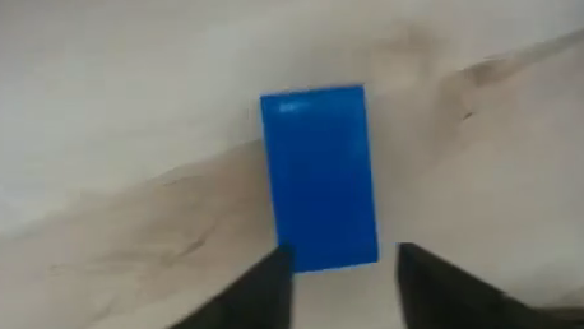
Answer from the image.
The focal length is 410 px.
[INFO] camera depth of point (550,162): 16 cm
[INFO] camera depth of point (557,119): 16 cm
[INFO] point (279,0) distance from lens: 14 cm
